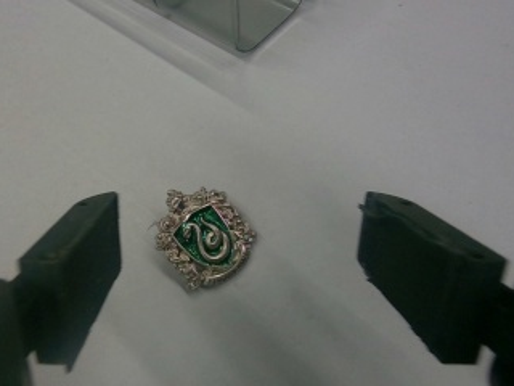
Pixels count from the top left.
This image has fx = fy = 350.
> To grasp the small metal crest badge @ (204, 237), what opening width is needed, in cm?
The width across the small metal crest badge @ (204, 237) works out to 3.9 centimetres.
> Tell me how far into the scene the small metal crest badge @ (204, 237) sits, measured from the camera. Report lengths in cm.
The range from the camera to the small metal crest badge @ (204, 237) is 13.0 centimetres.
